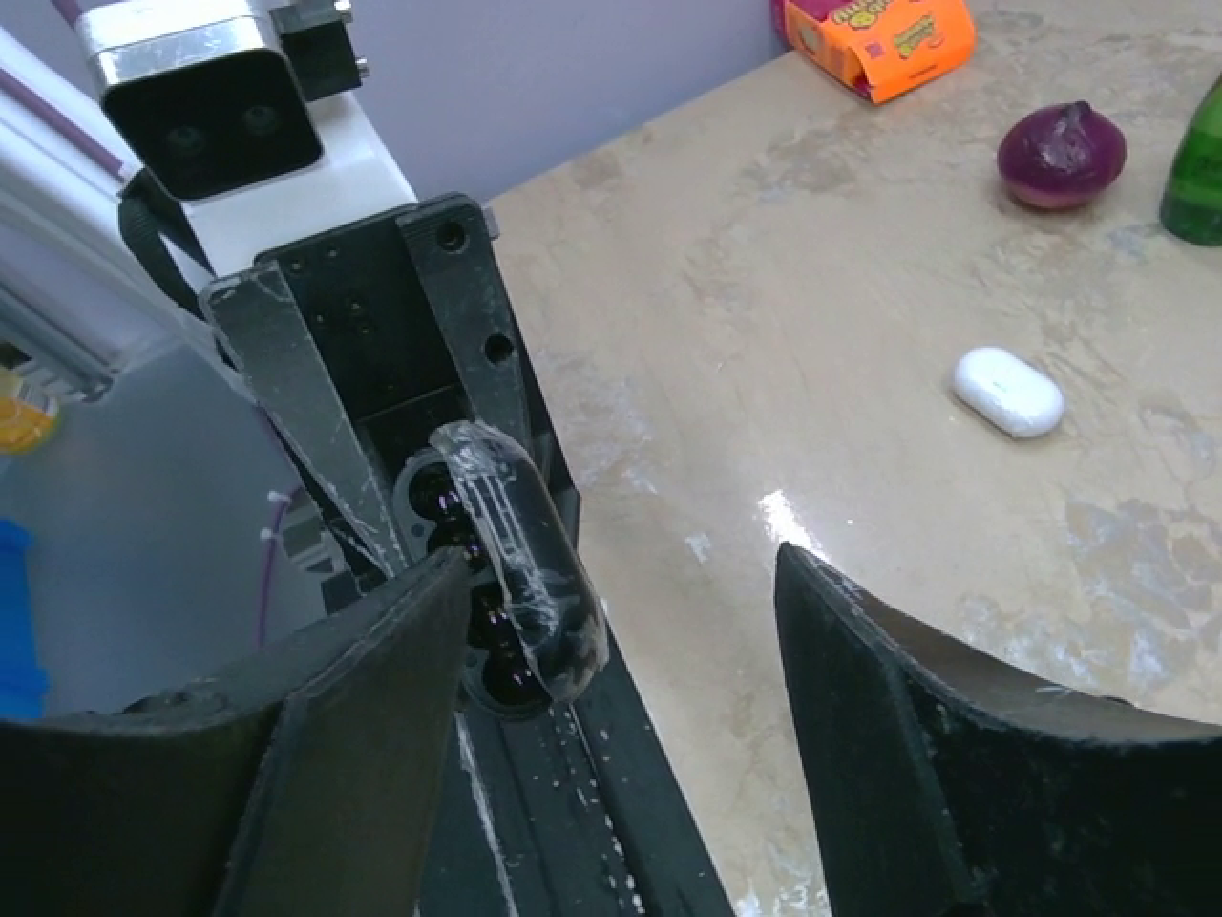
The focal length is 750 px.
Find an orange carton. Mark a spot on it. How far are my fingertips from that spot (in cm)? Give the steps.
Where the fingertips would meet: at (619, 560), depth ≈ 14.9 cm
Orange carton: at (881, 46), depth ≈ 59.4 cm
Forward = object depth - fingertip depth = 59.4 - 14.9 = 44.5 cm
Right of the fingertips ≈ 20.5 cm
Down from the fingertips ≈ -35.6 cm
Total distance = sqrt(forward^2 + right^2 + down^2) = sqrt(44.5^2 + 20.5^2 + (-35.6)^2) = 60.6 cm
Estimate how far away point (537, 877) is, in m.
0.383
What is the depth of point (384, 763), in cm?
9.5
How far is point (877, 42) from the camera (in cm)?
59.4
